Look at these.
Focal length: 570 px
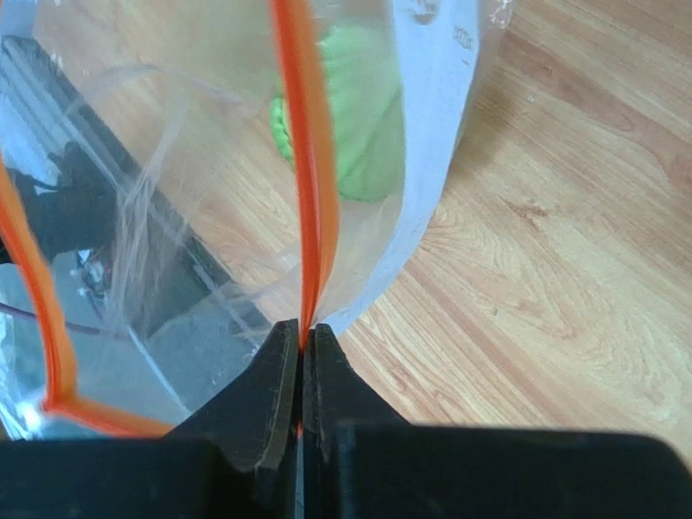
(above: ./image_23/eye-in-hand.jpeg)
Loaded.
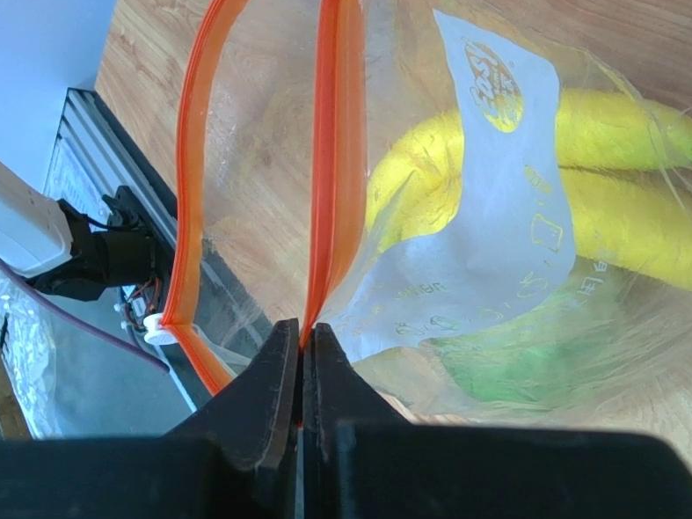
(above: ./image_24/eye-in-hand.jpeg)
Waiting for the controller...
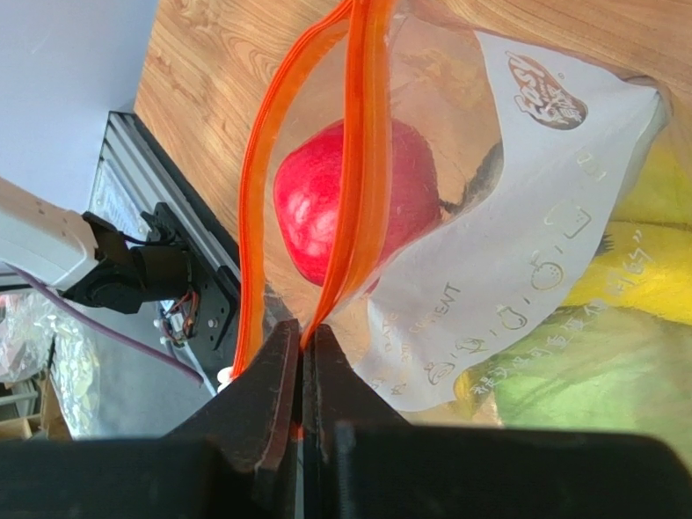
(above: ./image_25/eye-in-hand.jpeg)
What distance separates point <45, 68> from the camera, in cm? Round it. 70
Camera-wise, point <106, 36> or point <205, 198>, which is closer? point <205, 198>
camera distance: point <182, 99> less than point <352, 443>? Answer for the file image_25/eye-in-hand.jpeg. no
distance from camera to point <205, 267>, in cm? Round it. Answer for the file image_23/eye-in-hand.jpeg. 51
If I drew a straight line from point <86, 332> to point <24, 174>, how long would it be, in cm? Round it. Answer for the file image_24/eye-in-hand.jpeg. 26
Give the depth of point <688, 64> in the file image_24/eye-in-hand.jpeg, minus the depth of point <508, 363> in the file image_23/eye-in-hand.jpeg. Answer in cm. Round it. -5
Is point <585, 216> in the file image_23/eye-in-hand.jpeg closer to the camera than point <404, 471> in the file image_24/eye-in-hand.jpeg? no
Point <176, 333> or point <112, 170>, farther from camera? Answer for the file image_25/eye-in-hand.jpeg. point <112, 170>
